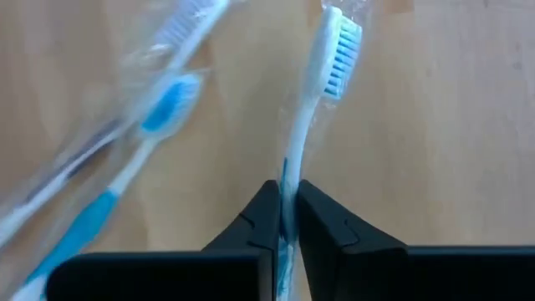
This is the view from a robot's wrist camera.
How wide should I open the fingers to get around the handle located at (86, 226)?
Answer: ~0.4 in
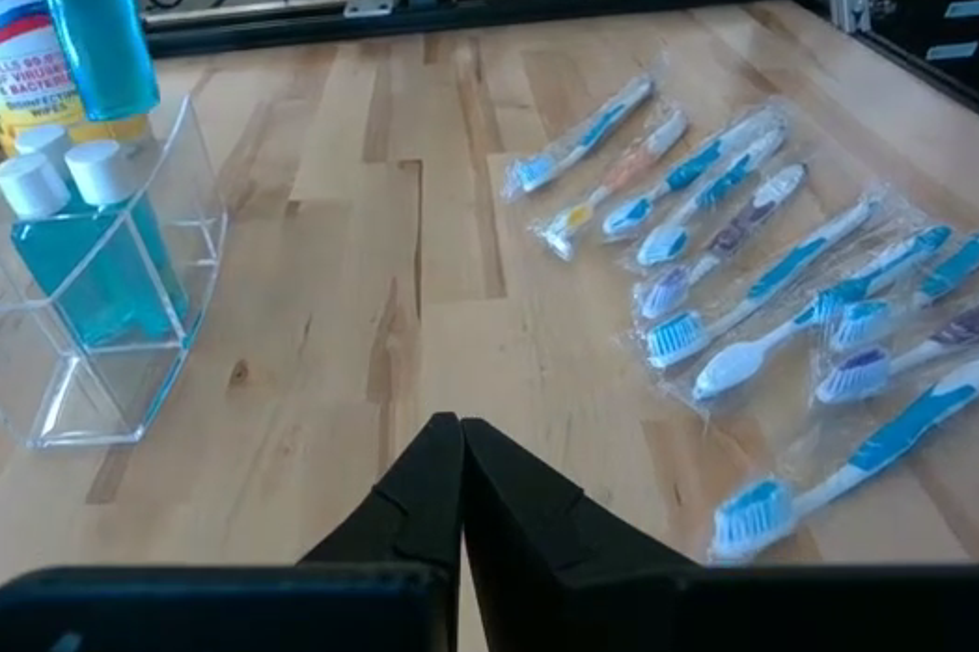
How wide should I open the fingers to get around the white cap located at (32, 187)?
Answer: ~0.8 in
